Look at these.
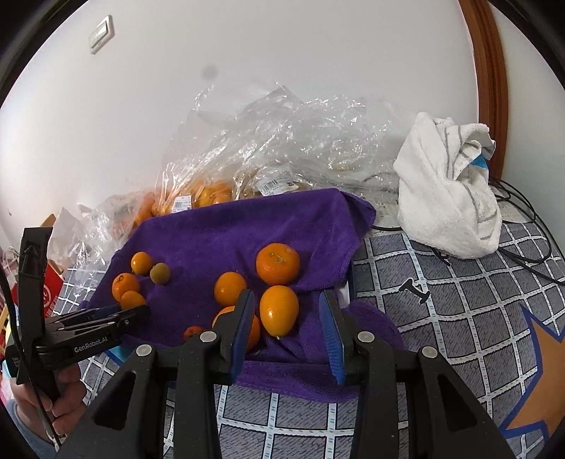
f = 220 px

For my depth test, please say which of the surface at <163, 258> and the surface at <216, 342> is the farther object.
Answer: The surface at <163, 258>
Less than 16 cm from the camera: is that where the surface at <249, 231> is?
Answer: No
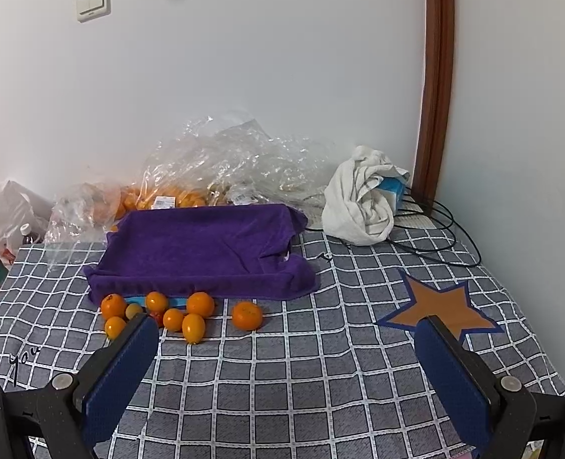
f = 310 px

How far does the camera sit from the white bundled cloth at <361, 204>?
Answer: 55.7 cm
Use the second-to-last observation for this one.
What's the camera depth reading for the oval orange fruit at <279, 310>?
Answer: 15.9 cm
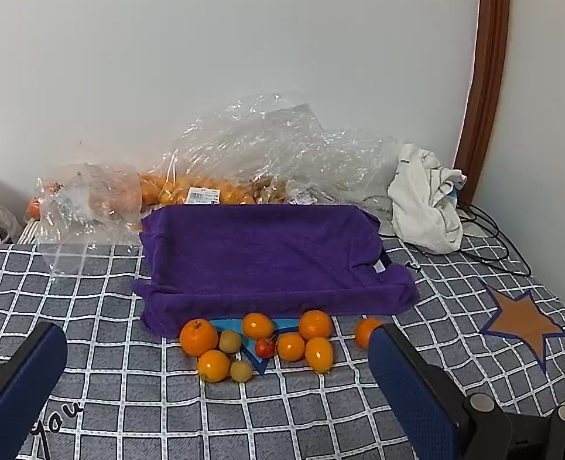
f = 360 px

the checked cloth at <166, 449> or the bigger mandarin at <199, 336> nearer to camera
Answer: The checked cloth
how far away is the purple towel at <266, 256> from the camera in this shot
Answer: 53.6 cm
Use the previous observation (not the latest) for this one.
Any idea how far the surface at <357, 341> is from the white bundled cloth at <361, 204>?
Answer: 27.2 cm
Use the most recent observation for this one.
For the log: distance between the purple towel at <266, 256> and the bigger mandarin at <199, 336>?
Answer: 19.8 cm
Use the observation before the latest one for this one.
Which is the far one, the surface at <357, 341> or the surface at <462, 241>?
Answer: The surface at <462, 241>
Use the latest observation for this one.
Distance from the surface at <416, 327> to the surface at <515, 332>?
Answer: 17.7 cm
